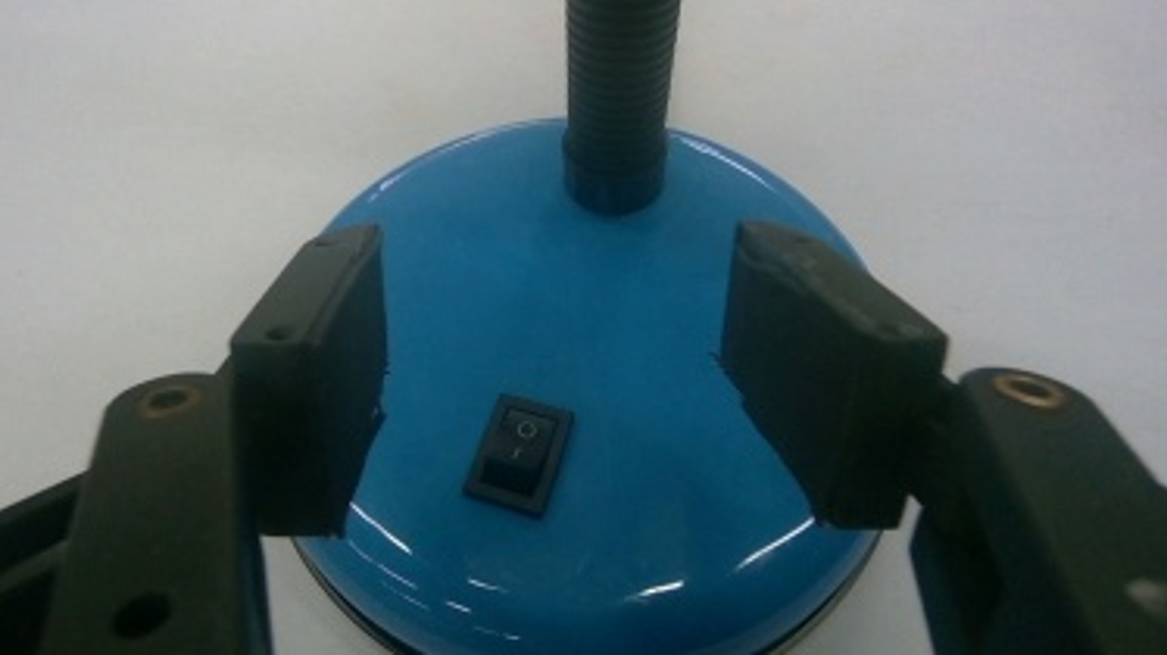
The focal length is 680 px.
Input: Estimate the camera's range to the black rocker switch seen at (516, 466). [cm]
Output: 12.2
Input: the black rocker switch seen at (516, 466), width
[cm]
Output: 1.4
